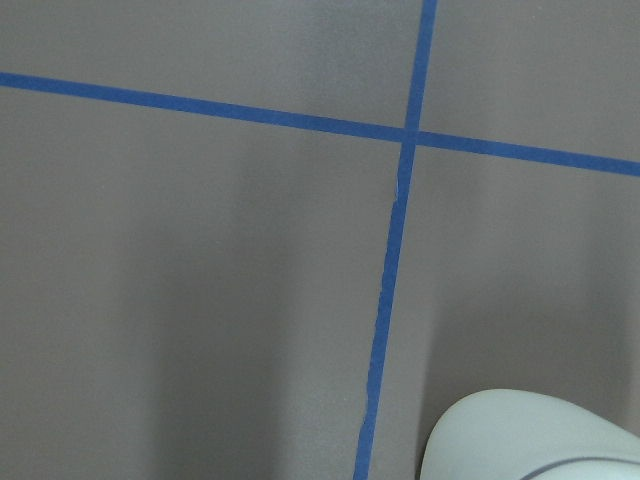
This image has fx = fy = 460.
<question>Please verify whether the lens is less than 10 centimetres from point (139, 301).
a. No b. Yes</question>
<answer>a. No</answer>
<question>Work out how far point (196, 105) is from the camera's viewpoint.
a. 8.3 centimetres b. 64.3 centimetres c. 32.5 centimetres d. 16.4 centimetres</question>
<answer>c. 32.5 centimetres</answer>
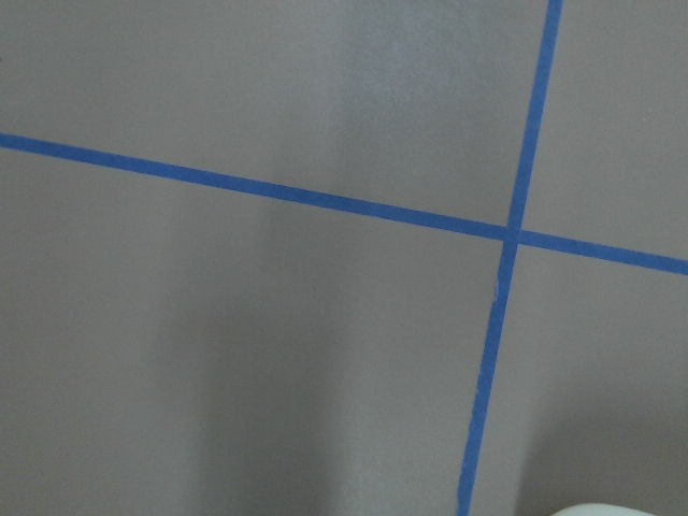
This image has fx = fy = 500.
<question>Please verify whether the lens is less than 20 centimetres from point (486, 168).
a. No b. Yes</question>
<answer>a. No</answer>
<question>Work out how far point (296, 22) is from the camera's viewpoint.
a. 35.0 centimetres b. 24.9 centimetres</question>
<answer>a. 35.0 centimetres</answer>
